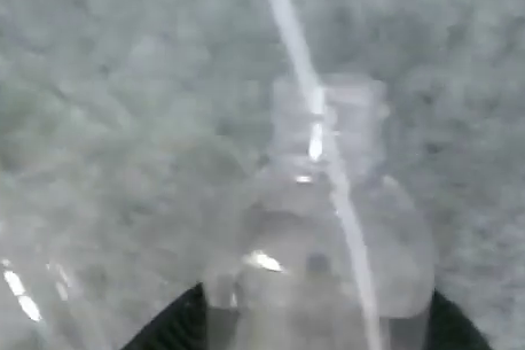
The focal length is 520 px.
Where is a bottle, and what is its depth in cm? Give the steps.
Position in the image: (274, 349)
Edges: (205, 280), (433, 280)
Span in pixels = 433 − 205 = 228 px
Real span ≈ 5.2 cm
Depth = focal length × real span / span in pixels = 520 × 5.2 / 228 = 11.9 cm
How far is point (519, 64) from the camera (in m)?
0.107
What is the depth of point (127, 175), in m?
0.111
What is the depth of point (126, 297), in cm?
12.1
